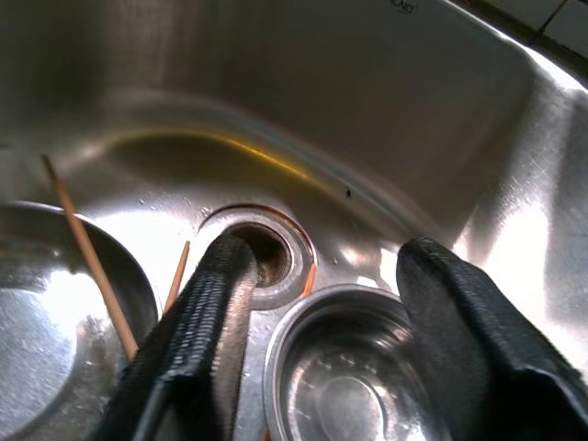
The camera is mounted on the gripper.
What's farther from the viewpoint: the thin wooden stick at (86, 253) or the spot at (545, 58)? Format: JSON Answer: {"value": "spot at (545, 58)"}
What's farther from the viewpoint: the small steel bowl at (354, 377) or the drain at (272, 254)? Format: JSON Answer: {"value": "drain"}
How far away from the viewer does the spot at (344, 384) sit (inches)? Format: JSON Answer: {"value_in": 10.9}
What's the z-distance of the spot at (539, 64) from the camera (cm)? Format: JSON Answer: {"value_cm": 28.3}
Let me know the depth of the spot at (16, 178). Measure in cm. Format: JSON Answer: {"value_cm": 27.1}
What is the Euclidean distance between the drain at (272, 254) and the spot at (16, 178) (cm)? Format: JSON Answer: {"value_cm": 20.7}
